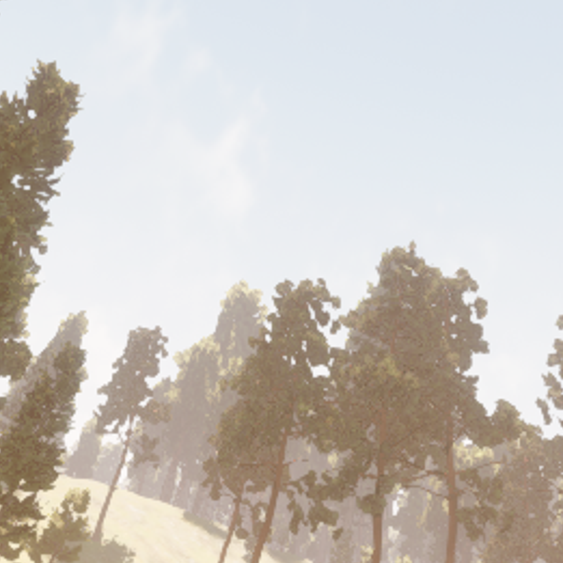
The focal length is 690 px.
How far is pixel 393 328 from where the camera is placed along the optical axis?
2430 inches

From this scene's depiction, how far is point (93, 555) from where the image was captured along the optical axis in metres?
75.7

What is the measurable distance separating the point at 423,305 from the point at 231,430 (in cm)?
1947

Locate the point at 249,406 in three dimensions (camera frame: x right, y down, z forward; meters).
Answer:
(-2.41, 9.17, 54.35)

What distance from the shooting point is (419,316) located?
206 feet

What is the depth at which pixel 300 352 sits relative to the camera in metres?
56.2

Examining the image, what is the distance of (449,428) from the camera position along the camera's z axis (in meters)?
63.9

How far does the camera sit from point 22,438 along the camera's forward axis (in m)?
45.2

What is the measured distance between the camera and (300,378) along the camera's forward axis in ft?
187

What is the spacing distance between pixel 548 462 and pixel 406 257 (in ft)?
105

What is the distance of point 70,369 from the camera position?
157ft

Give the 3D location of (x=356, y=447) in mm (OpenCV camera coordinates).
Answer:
(5838, 12272, 54609)

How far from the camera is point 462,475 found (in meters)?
59.8

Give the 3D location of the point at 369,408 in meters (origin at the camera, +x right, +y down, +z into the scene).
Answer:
(7.53, 10.28, 59.80)
